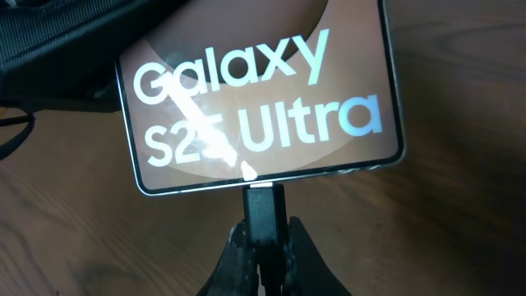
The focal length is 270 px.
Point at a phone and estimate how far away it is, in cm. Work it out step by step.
Pixel: (263, 98)
Endpoints: (122, 104), (393, 71)
Size in pixels = √((393 − 122)² + (104 − 71)²) = 273 px
Physical size ≈ 7.5 cm
Depth = focal length × physical size ÷ size in pixels = 270 × 7.5 ÷ 273 = 7.4 cm
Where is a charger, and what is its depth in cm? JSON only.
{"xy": [265, 211], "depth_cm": 7.8}
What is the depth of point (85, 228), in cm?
37.8
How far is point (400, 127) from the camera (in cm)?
6.9
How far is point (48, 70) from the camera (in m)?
0.07
